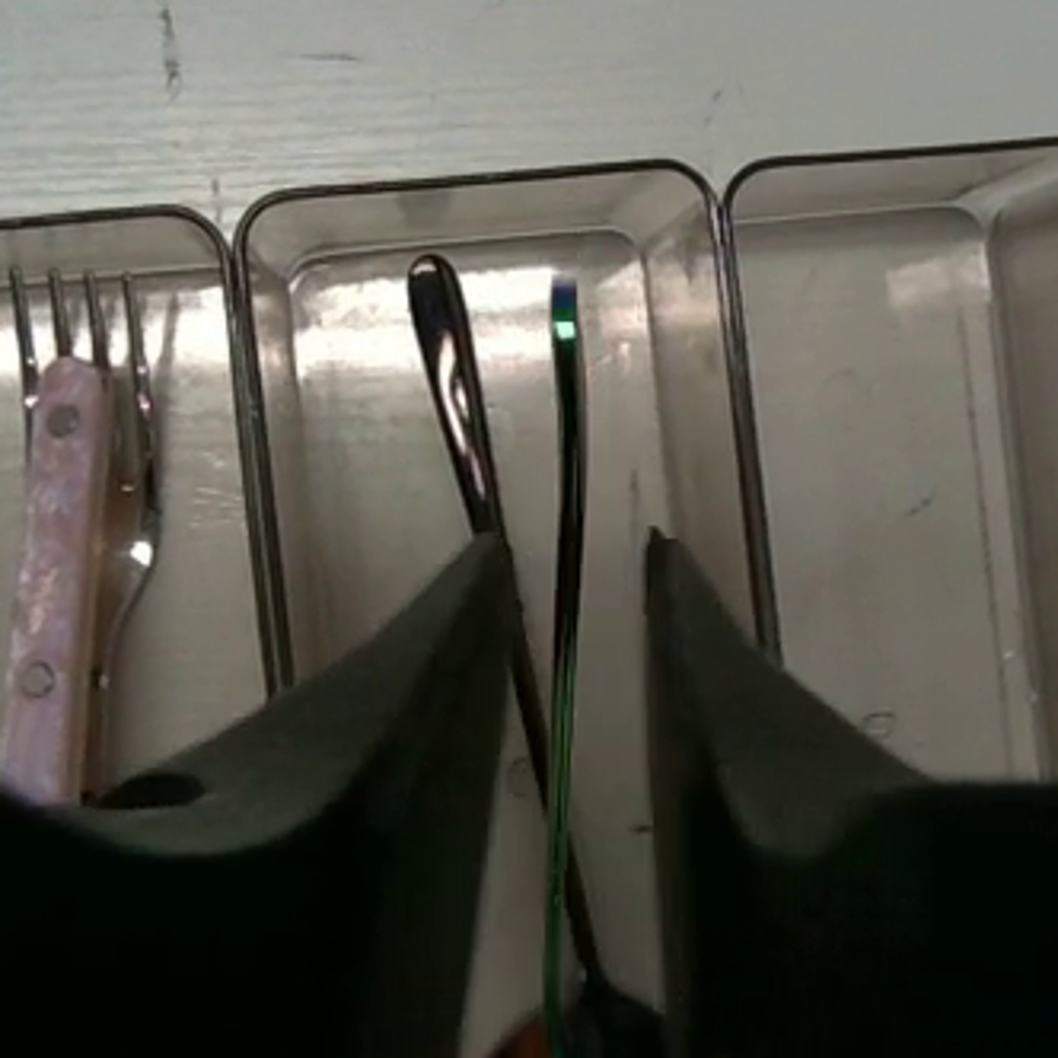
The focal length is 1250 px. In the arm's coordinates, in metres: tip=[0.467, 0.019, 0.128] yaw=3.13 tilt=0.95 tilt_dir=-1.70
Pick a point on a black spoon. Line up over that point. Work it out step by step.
Black spoon: at (616, 1034)
Where the gripper would land: (513, 535)
Offset right in the image ≈ 0.022 m
Offset up in the image ≈ -0.103 m
Image right, in the arm's axes = (cos(yaw), sin(yaw)) = (cos(3.13), sin(3.13)) = (-1.000, 0.012)
Image up, in the arm's axes = (-sin(yaw), cos(yaw)) = (-0.012, -1.000)
Move = offset right × image right + offset up × image up = 0.022 × (-1.000, 0.012) + (-0.103) × (-0.012, -1.000) = (-0.021, 0.103) m
Target = tip + move = (0.467, 0.019) + (-0.021, 0.103) = (0.446, 0.122) m
Length of the move = √((-0.021)² + 0.103²) = 0.105 m
Already lined up (within 0.02 m)? 0.105 ≥ 0.02, so no
